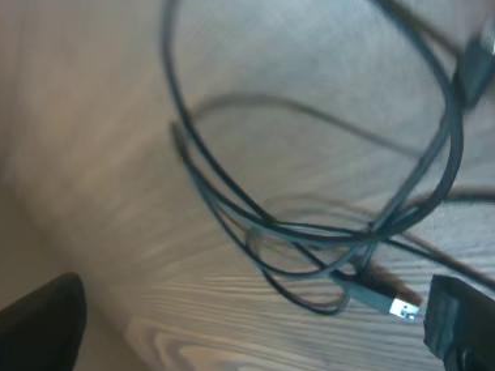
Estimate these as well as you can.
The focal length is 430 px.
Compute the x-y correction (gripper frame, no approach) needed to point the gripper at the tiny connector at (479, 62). 7.3 centimetres to the right; 3.6 centimetres up
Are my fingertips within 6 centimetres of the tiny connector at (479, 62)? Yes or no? no
